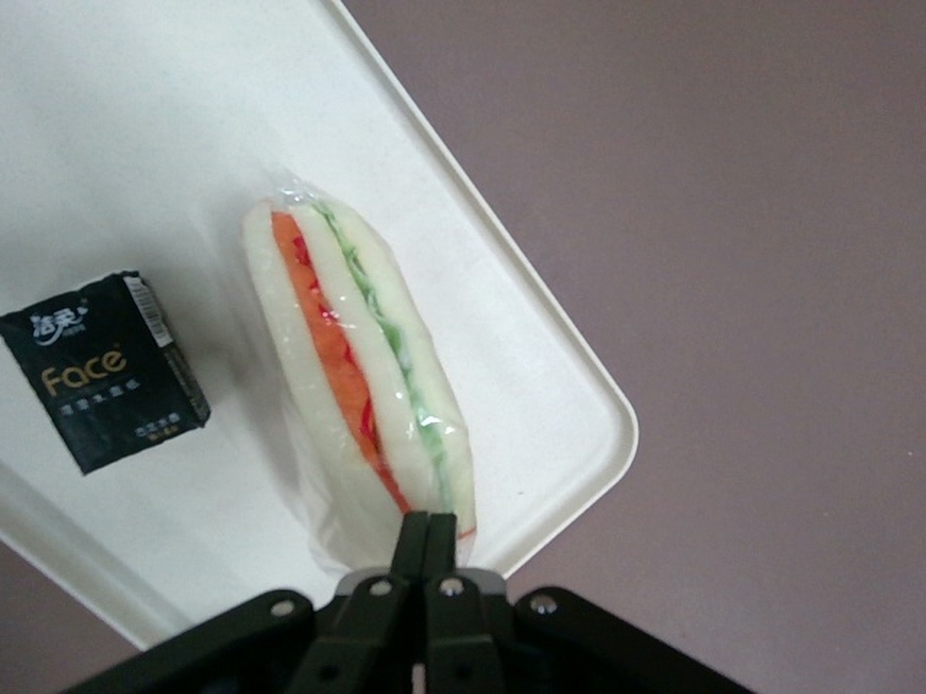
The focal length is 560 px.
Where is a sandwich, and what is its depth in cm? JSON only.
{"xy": [362, 392], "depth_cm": 16.4}
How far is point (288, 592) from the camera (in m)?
0.108
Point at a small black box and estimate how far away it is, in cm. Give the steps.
Pixel: (107, 367)
Opposite edges: (66, 292), (144, 449)
Apparent span = sqrt((144 - 66)^2 + (449 - 292)^2) = 175 px
Physical span: about 6.7 cm
Depth = focal length * physical span / apparent span = 560 * 6.7 / 175 = 21.4 cm
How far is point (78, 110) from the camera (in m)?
0.235
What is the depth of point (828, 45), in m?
0.314
